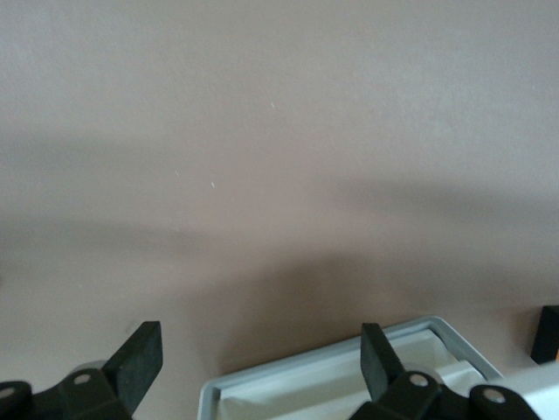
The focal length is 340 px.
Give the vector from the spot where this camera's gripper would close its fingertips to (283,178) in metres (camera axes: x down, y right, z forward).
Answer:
(-0.098, 0.011, 0.175)

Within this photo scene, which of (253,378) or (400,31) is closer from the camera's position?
(400,31)

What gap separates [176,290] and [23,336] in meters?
0.173

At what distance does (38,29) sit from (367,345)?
1.160 feet

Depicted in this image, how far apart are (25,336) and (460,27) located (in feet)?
1.775

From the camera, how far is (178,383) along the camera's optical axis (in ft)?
1.289

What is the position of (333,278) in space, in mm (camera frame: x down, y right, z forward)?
(72, 56, 374)

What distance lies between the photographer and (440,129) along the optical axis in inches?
13.38

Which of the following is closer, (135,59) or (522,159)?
(135,59)

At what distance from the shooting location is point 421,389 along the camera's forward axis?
10.1 centimetres

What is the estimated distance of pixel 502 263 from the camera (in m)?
0.388

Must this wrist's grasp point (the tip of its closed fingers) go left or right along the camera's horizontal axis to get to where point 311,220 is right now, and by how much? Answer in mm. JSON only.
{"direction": "right", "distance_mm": 41}

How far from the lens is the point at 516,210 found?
0.371 m

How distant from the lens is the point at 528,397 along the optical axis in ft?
0.477

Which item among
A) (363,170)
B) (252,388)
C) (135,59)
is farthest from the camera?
(252,388)

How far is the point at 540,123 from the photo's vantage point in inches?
13.68

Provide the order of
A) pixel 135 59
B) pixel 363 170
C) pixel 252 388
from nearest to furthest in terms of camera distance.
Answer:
pixel 135 59, pixel 363 170, pixel 252 388

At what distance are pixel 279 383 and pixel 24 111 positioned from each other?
14.57 inches

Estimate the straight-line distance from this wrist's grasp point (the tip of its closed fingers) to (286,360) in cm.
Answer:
24.7

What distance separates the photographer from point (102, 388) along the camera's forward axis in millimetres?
99

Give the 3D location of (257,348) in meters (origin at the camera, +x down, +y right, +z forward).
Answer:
(0.155, -0.029, 0.390)

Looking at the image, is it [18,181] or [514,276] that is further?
[514,276]

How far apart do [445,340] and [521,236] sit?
5.78 inches

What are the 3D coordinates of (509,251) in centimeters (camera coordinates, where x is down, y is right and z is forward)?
(4.3, 26.0, 38.5)

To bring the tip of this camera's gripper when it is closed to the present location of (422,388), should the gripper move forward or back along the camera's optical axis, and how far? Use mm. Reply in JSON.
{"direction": "back", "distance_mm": 63}

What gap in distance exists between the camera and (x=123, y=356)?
119 mm

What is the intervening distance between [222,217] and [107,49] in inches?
7.14
